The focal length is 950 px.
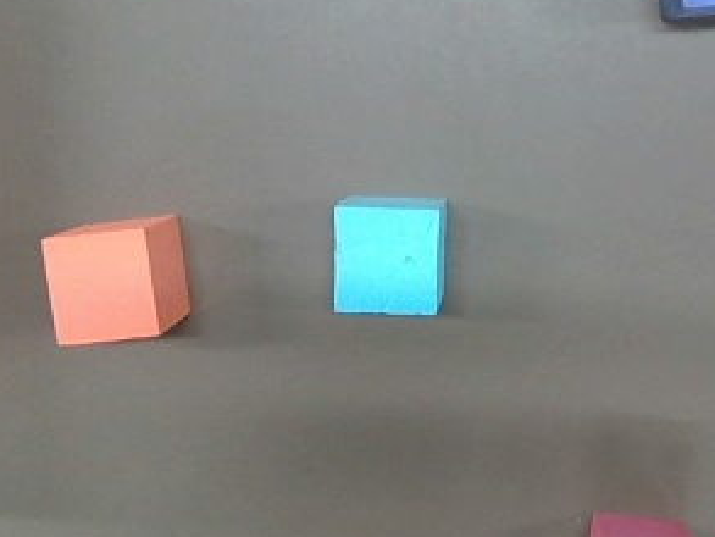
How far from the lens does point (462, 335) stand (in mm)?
587

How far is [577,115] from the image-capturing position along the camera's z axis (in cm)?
55.5

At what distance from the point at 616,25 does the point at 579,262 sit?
14.4 cm

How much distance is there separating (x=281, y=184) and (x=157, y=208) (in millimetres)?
79

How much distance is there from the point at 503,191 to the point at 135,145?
0.745 feet

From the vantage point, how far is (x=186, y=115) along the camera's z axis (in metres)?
0.58

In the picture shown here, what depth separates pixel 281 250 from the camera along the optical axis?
59.2 cm

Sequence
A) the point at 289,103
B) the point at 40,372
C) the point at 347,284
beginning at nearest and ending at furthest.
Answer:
the point at 347,284, the point at 289,103, the point at 40,372

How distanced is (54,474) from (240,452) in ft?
0.40

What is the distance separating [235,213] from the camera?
0.59 m

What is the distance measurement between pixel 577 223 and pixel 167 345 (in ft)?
0.88

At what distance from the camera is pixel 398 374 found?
597mm

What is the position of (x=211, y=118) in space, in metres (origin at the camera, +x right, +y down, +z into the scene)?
(-0.088, -0.092, 0.584)

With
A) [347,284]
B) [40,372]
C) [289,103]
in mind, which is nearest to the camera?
[347,284]

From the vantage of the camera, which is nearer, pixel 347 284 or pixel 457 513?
pixel 347 284

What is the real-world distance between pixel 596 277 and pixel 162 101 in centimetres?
28.6

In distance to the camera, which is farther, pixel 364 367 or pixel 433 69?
pixel 364 367

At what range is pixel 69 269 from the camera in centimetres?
54.7

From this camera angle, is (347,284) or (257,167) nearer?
(347,284)

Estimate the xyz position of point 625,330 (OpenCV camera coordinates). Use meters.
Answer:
(0.166, 0.038, 0.574)

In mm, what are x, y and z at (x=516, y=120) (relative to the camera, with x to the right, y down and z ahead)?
(96, -89, 560)

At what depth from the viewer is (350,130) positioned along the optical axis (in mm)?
574

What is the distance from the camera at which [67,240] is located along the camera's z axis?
1.786 feet
